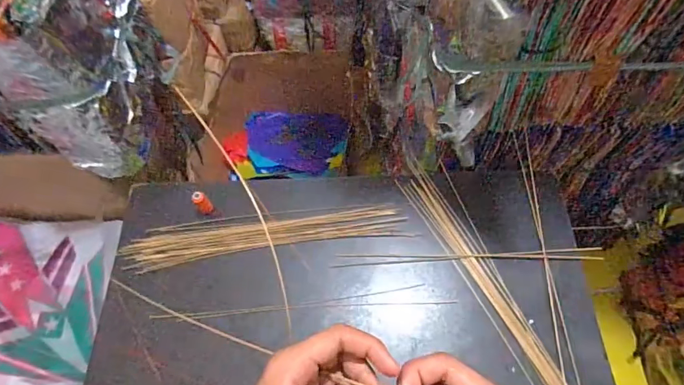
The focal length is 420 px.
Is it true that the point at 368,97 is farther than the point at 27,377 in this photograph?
Yes

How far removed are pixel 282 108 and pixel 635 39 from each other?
3.548 ft

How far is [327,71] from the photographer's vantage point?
59.35 inches

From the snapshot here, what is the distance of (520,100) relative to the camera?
2.610 feet

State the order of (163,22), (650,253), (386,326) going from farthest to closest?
(650,253), (163,22), (386,326)

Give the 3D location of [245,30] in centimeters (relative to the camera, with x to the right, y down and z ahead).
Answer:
(-37.3, -62.5, 161.8)

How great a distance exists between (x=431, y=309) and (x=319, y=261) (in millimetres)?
199

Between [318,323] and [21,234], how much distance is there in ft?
2.735

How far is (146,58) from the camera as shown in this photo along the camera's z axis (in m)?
0.909

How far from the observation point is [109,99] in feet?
2.600

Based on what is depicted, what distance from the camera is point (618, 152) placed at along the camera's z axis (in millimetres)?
953

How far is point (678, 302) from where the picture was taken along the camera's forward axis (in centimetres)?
113.5

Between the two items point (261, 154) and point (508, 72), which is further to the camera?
point (261, 154)

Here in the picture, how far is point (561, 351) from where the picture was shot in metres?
0.639

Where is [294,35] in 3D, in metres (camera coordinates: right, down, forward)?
(-0.183, -0.604, 1.614)

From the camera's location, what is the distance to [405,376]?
0.290 m

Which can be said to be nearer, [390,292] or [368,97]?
[390,292]

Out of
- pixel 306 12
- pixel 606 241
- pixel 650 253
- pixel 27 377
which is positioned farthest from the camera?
pixel 306 12

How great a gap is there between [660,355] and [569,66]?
97.6 centimetres

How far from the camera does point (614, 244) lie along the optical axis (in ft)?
4.524

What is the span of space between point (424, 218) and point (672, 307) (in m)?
0.902

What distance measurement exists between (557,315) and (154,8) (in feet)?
3.668

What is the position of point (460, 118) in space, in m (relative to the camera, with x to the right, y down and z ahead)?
(0.231, -0.145, 0.819)
